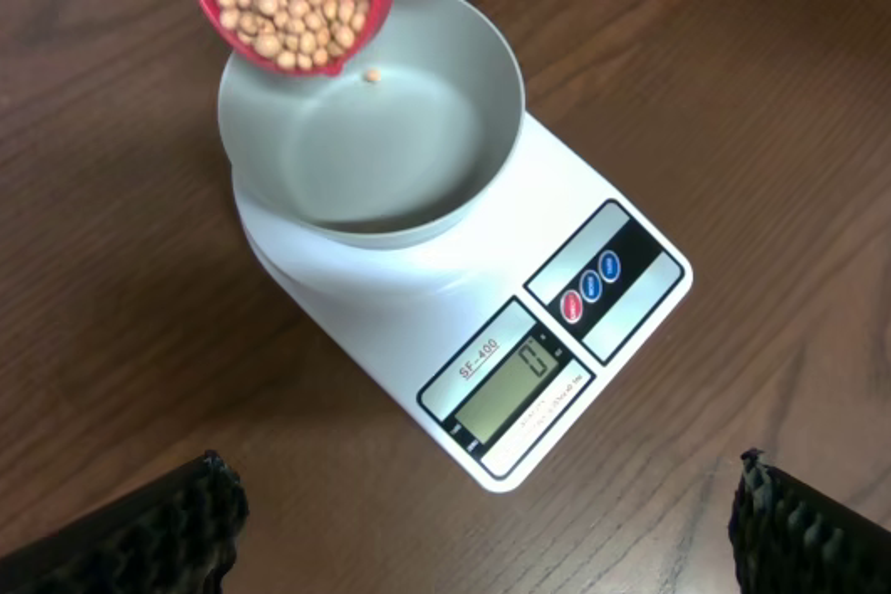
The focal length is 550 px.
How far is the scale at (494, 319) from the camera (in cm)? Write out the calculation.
True size ≈ 15.0 cm
Edges: (351, 356), (562, 145)
Size in pixels = √((562 − 351)² + (356 − 145)²) = 298 px
Distance from the camera = focal length × true size ÷ size in pixels = 550 × 15.0 ÷ 298 = 27.7 cm
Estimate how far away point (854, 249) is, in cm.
30.8
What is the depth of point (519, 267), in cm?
26.5
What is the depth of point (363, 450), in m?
0.26
